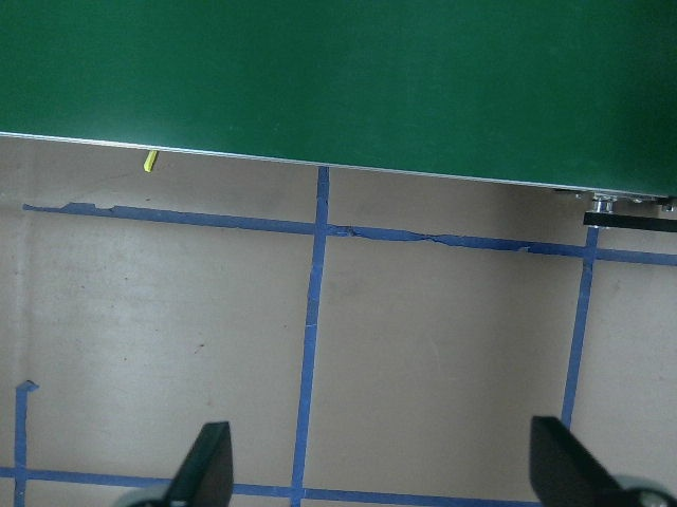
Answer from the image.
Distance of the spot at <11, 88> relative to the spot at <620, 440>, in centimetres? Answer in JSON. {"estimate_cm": 57.7}
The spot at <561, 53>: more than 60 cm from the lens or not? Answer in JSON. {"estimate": false}
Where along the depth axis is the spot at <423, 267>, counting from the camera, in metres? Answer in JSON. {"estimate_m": 0.429}
